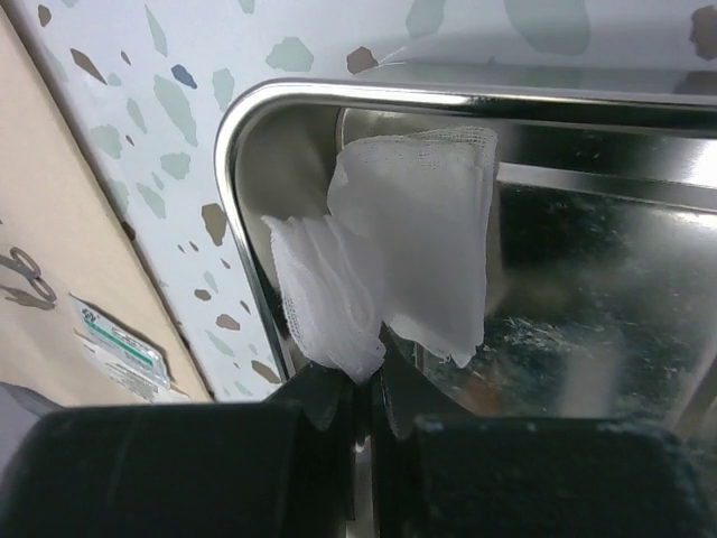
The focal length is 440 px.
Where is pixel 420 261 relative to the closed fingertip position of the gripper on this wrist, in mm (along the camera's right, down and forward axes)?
(15, -22, -36)

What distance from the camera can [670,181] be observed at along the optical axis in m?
0.101

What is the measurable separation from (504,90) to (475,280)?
50mm

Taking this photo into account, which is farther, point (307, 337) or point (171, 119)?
point (171, 119)

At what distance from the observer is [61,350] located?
0.435m

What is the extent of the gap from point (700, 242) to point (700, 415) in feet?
0.193

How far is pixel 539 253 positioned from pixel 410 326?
0.143 ft

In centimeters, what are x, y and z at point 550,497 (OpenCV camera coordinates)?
(1.2, 1.5, 3.0)

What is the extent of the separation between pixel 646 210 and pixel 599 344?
46 millimetres

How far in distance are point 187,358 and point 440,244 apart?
237 millimetres

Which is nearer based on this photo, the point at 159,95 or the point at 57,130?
the point at 159,95

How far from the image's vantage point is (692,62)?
89 mm

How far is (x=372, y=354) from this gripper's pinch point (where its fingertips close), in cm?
5.1

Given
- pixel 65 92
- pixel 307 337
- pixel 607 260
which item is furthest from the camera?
pixel 65 92

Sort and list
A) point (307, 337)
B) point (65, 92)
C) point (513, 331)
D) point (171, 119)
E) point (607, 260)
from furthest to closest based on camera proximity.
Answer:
point (65, 92) → point (171, 119) → point (513, 331) → point (607, 260) → point (307, 337)

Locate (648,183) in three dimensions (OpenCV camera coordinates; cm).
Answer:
(6.7, -2.2, 10.4)

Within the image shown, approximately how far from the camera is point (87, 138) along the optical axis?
0.670 ft

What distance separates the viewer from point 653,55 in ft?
0.300

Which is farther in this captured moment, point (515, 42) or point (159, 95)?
point (159, 95)

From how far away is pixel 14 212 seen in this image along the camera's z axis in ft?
0.948

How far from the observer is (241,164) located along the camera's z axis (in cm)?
10.8

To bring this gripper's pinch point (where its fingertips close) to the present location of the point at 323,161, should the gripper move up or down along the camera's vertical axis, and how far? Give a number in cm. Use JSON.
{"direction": "up", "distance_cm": 5.1}

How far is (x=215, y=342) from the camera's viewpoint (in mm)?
269

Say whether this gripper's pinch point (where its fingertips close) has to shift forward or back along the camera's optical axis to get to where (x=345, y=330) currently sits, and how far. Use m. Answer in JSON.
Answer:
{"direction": "back", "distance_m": 0.051}

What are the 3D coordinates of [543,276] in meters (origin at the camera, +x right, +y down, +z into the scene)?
(0.053, 0.000, 0.131)

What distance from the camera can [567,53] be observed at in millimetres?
99

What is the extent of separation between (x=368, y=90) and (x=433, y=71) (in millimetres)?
21
